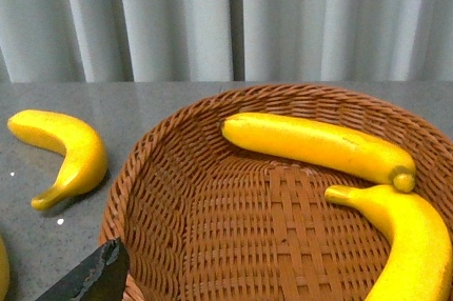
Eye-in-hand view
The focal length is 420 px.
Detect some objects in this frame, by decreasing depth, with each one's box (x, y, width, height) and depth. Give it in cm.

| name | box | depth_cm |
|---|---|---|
| yellow banana | [7, 109, 102, 101] | 38.2 |
| yellow banana | [221, 113, 195, 80] | 34.3 |

